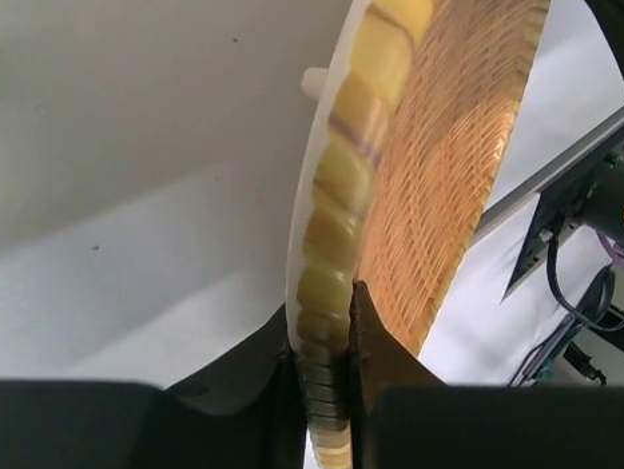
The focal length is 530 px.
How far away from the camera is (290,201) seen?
7.67 inches

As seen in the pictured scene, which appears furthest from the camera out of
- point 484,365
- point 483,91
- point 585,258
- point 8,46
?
point 585,258

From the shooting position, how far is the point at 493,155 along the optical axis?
0.266 meters

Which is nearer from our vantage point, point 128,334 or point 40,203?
point 40,203

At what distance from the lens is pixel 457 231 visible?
264 mm

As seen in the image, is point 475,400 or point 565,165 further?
point 565,165

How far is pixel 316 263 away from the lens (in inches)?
3.40

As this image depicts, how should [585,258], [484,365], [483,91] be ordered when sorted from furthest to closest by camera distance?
[585,258] → [484,365] → [483,91]

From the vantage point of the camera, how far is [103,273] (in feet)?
0.510

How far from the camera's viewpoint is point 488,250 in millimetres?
358

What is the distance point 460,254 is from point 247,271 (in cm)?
12.8

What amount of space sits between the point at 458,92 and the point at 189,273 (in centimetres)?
12.4

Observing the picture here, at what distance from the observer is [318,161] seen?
80 millimetres

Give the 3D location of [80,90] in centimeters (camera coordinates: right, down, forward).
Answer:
(-5.3, -3.3, 12.3)

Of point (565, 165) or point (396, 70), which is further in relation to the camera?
point (565, 165)

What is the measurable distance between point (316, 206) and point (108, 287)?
0.329 ft

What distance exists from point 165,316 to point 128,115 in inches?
2.94

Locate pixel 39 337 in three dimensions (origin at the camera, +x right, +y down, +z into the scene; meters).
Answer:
(-0.076, 0.029, 0.152)

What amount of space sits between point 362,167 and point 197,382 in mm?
40

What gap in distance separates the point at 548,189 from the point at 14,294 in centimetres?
34.8

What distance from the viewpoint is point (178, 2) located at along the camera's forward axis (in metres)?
0.127

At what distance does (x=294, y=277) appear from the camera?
89mm

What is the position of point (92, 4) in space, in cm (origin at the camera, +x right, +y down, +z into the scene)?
(-4.7, -4.9, 11.5)
